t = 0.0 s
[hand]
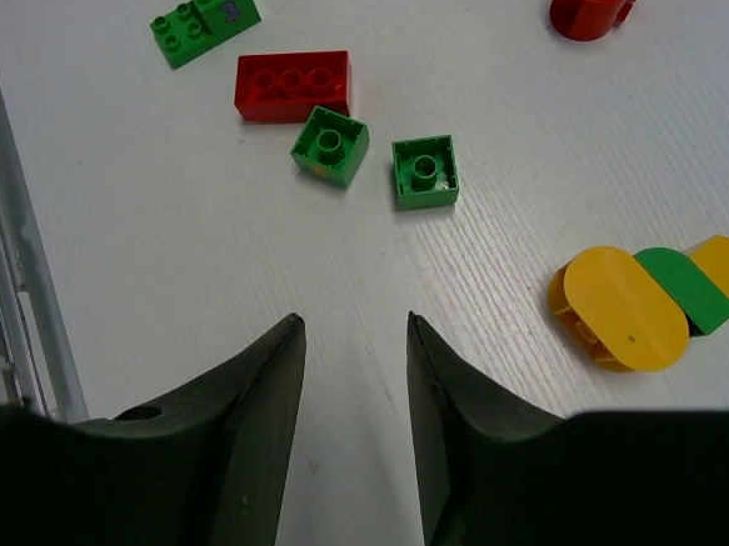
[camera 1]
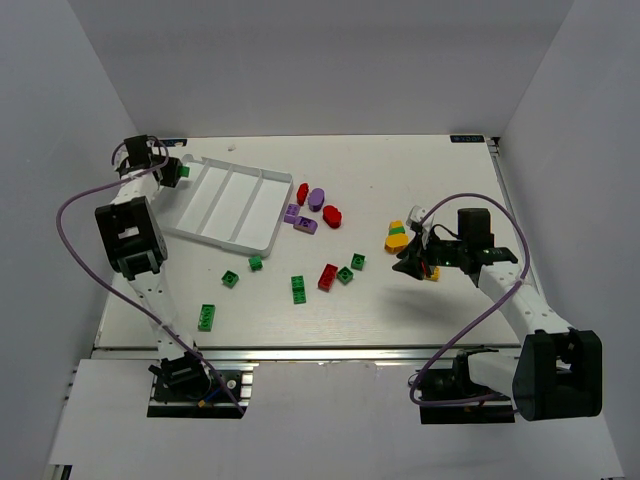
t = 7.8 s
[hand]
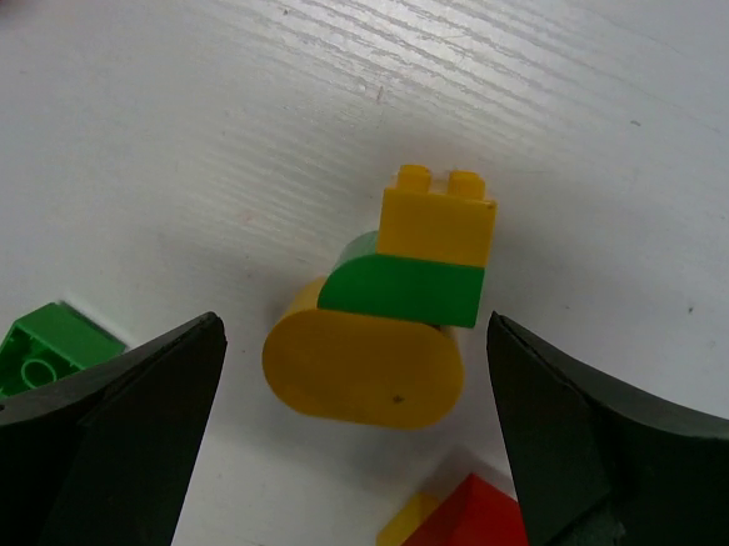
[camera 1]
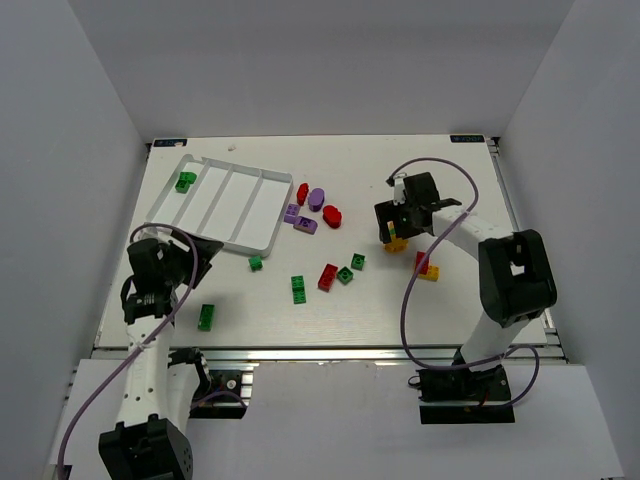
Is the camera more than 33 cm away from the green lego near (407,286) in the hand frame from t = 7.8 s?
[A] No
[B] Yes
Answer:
A
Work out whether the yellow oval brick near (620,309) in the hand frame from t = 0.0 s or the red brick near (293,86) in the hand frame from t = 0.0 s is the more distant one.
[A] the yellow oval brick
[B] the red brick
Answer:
B
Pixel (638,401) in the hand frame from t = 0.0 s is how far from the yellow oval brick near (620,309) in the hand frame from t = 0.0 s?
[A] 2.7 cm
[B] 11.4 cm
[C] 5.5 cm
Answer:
C
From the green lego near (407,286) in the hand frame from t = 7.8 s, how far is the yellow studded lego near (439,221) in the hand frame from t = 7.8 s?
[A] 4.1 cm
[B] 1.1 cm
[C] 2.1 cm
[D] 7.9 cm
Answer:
C
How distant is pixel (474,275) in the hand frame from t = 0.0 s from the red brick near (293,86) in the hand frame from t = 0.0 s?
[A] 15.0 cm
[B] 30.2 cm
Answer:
A
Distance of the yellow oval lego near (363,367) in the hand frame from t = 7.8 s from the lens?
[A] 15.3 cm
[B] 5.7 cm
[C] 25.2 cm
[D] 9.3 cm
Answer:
A
